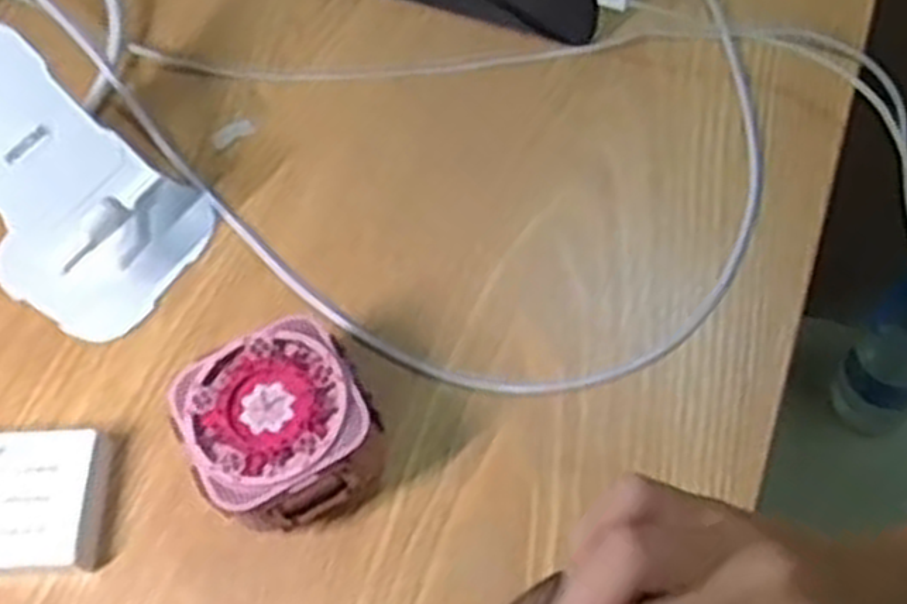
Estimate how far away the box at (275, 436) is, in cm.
45.7
